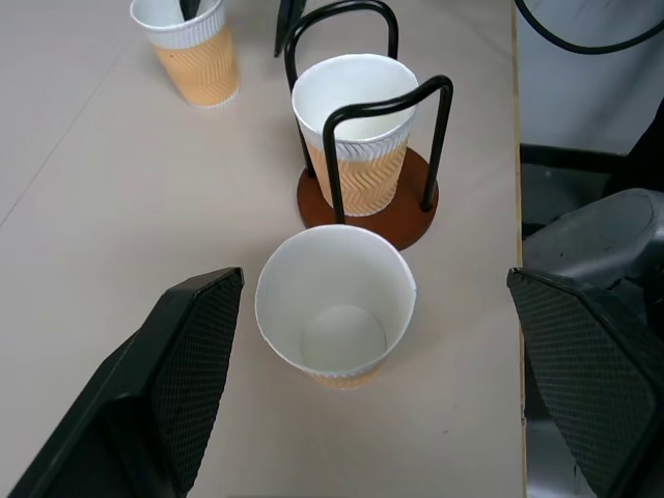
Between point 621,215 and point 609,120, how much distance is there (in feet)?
2.38

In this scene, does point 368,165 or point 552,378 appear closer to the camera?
point 552,378

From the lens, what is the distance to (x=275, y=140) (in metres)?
0.35

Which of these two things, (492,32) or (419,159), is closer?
(419,159)

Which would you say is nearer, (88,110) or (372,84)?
(372,84)

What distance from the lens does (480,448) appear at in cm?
23.1

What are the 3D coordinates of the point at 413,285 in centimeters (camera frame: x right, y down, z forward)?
(3.7, 1.6, 18.6)

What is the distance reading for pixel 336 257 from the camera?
220mm

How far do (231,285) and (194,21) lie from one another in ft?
0.93

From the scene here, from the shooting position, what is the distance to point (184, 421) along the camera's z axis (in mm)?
69

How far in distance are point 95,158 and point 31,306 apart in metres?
0.14

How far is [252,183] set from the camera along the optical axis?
332 mm

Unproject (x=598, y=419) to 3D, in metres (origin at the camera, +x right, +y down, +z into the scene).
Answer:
(0.047, 0.030, 0.071)

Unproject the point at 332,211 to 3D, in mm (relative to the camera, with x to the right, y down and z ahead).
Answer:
(1, -29, 301)

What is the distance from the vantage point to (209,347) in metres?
0.08

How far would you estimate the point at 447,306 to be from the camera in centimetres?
26.9

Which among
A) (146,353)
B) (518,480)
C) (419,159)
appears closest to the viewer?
(146,353)

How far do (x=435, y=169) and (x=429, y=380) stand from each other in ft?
0.43

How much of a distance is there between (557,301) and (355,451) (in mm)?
188

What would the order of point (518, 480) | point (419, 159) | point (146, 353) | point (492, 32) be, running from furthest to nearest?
point (492, 32)
point (419, 159)
point (518, 480)
point (146, 353)

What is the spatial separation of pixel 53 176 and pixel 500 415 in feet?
1.31

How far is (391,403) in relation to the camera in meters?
0.24

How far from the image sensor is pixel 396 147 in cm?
23.8
